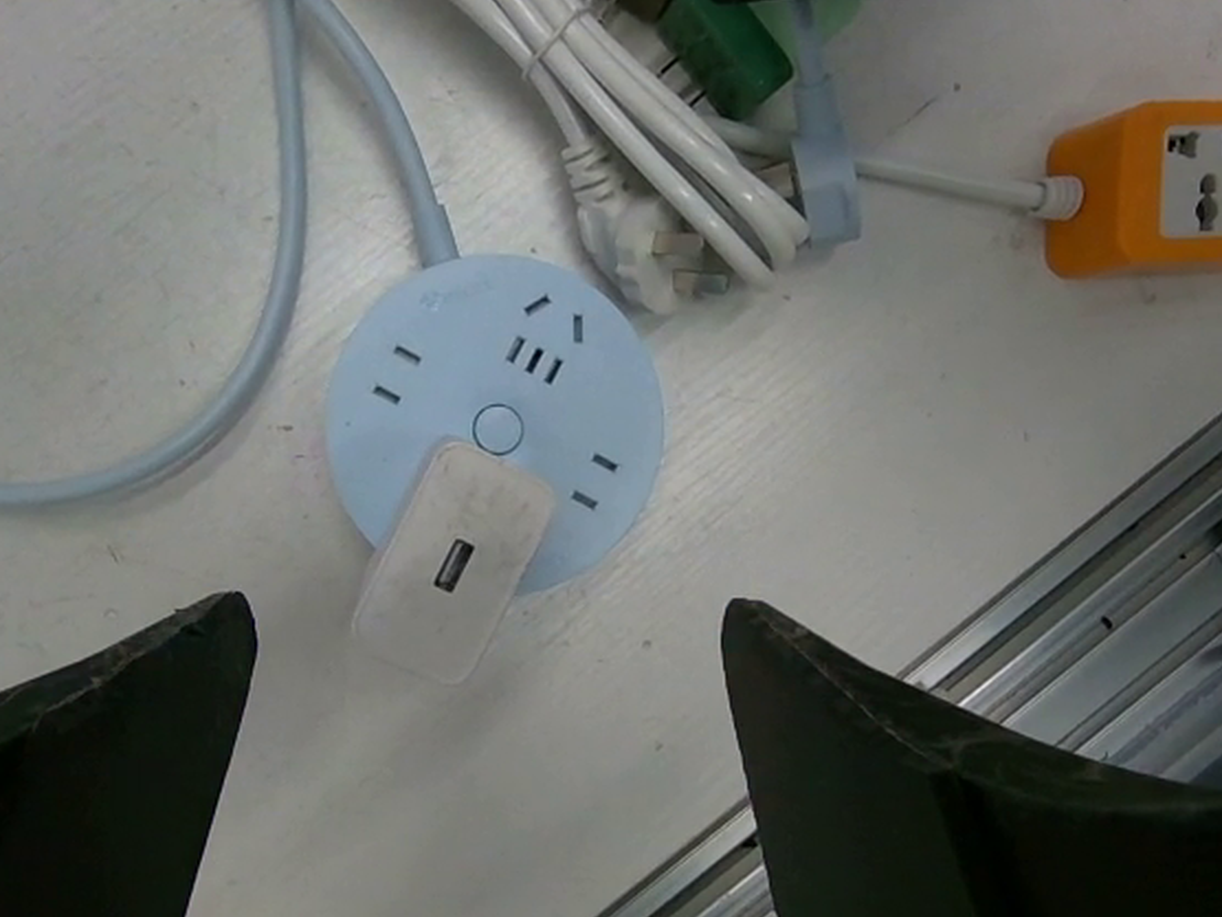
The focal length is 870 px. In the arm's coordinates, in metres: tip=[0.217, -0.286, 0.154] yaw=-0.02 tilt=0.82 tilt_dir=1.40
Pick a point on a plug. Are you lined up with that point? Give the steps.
Plug: at (440, 583)
Where the gripper would land, going straight down: (458, 575)
Offset right in the image ≈ -0.004 m
Offset up in the image ≈ -0.002 m
Image right, in the arm's axes = (cos(yaw), sin(yaw)) = (cos(-0.02), sin(-0.02)) = (1.000, -0.020)
Image up, in the arm's axes = (-sin(yaw), cos(yaw)) = (0.020, 1.000)
Move = offset right × image right + offset up × image up = -0.004 × (1.000, -0.020) + (-0.002) × (0.020, 1.000) = (-0.004, -0.002) m
New position = tip + move = (0.217, -0.286) + (-0.004, -0.002) = (0.213, -0.288) m
Length of the move = √((-0.004)² + (-0.002)²) = 0.004 m
Lined up (within 0.02 m)? 0.004 < 0.02, so yes
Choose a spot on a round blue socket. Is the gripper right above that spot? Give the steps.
Round blue socket: at (500, 352)
Where the gripper would land, going straight down: (458, 575)
Offset right in the image ≈ 0.017 m
Offset up in the image ≈ 0.057 m
Image right, in the arm's axes = (cos(yaw), sin(yaw)) = (cos(-0.02), sin(-0.02)) = (1.000, -0.020)
Image up, in the arm's axes = (-sin(yaw), cos(yaw)) = (0.020, 1.000)
Move = offset right × image right + offset up × image up = 0.017 × (1.000, -0.020) + 0.057 × (0.020, 1.000) = (0.018, 0.057) m
New position = tip + move = (0.217, -0.286) + (0.018, 0.057) = (0.235, -0.229) m
Length of the move = √(0.018² + 0.057²) = 0.060 m
Lined up (within 0.02 m)? 0.060 ≥ 0.02, so no
